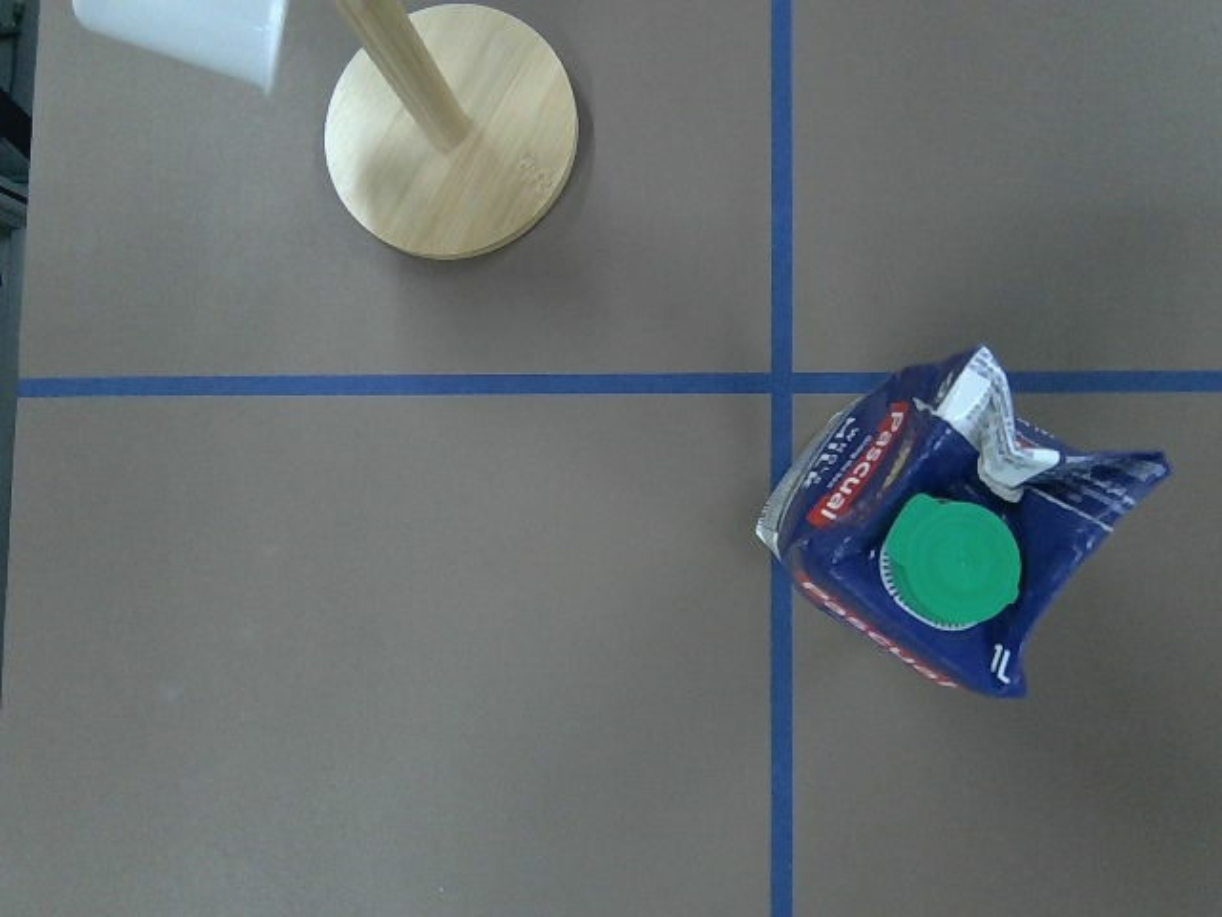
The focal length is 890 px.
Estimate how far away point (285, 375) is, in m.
0.447
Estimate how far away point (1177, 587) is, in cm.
39.8
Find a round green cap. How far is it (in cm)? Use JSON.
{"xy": [951, 554], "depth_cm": 22.1}
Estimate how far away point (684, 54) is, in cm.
43.6
